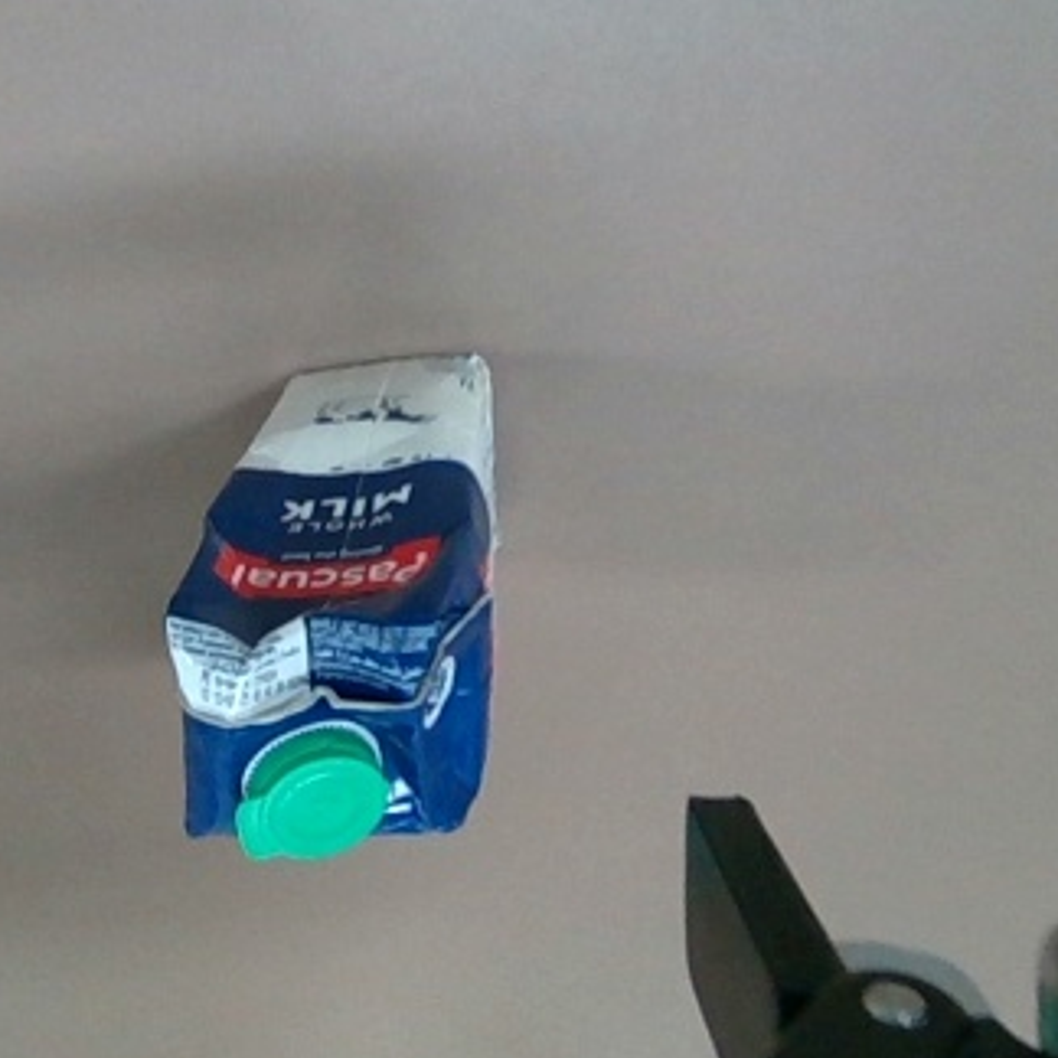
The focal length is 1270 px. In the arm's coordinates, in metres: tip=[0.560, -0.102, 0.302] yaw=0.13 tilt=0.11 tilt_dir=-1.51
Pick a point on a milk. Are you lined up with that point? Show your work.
Milk: at (341, 618)
Where the gripper would land: (363, 333)
Gap right in the picture ≈ -0.001 m
Gap up in the picture ≈ -0.023 m
Picture right, in the arm's axes = (cos(yaw), sin(yaw)) = (cos(0.13), sin(0.13)) = (0.992, 0.130)
Picture up, in the arm's axes = (-sin(yaw), cos(yaw)) = (-0.130, 0.992)
Move = gap right · picture right + gap up · picture up = -0.001 · (0.992, 0.130) + (-0.023) · (-0.130, 0.992) = (0.002, -0.023) m
New position = tip + move = (0.560, -0.102) + (0.002, -0.023) = (0.562, -0.125) m
Distance to move = √(0.002² + (-0.023)²) = 0.023 m
Lined up (within 0.02 m)? 0.023 ≥ 0.02, so no
